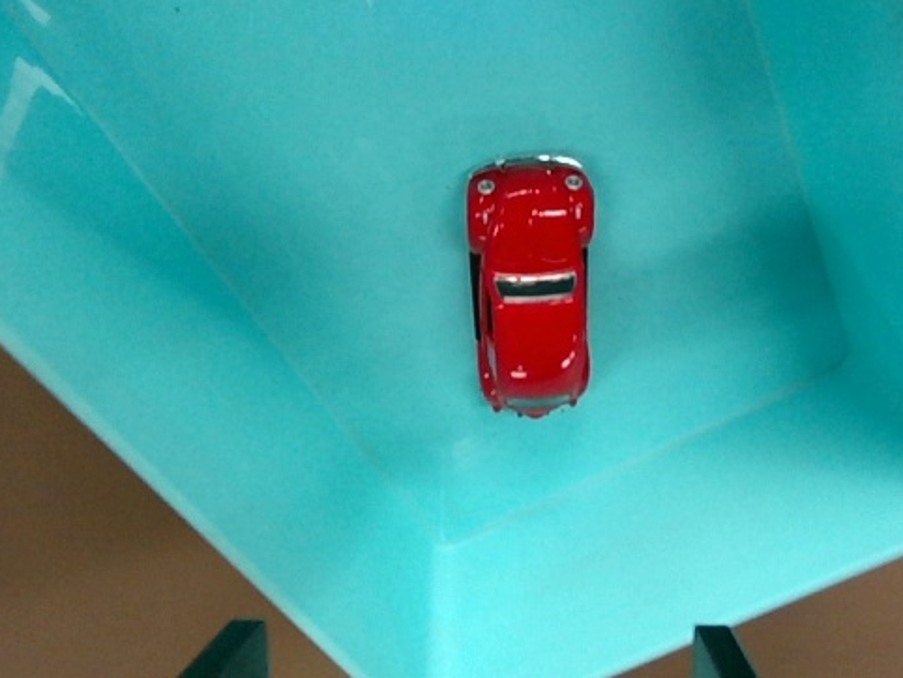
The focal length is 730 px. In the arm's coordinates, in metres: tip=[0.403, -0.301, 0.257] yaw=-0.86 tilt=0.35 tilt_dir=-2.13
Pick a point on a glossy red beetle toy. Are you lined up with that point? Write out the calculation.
Glossy red beetle toy: pixel (532, 223)
Spot straight below the gripper: (463, 351)
Error right in the image ≈ 0.026 m
Error up in the image ≈ 0.063 m
Image right, in the arm's axes = (cos(yaw), sin(yaw)) = (cos(-0.86), sin(-0.86)) = (0.652, -0.758)
Image up, in the arm's axes = (-sin(yaw), cos(yaw)) = (0.758, 0.652)
Move = error right × image right + error up × image up = 0.026 × (0.652, -0.758) + 0.063 × (0.758, 0.652) = (0.065, 0.021) m
New position = tip + move = (0.403, -0.301) + (0.065, 0.021) = (0.468, -0.280) m
Length of the move = √(0.065² + 0.021²) = 0.068 m
Lined up (within 0.02 m)? 0.068 ≥ 0.02, so no
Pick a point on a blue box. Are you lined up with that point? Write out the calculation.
Blue box: pixel (207, 139)
Spot straight below the gripper: (463, 351)
Error right in the image ≈ -0.089 m
Error up in the image ≈ 0.091 m
Image right, in the arm's axes = (cos(yaw), sin(yaw)) = (cos(-0.86), sin(-0.86)) = (0.652, -0.758)
Image up, in the arm's axes = (-sin(yaw), cos(yaw)) = (0.758, 0.652)
Move = error right × image right + error up × image up = -0.089 × (0.652, -0.758) + 0.091 × (0.758, 0.652) = (0.011, 0.127) m
New position = tip + move = (0.403, -0.301) + (0.011, 0.127) = (0.414, -0.174) m
Length of the move = √(0.011² + 0.127²) = 0.127 m
Lined up (within 0.02 m)? 0.127 ≥ 0.02, so no
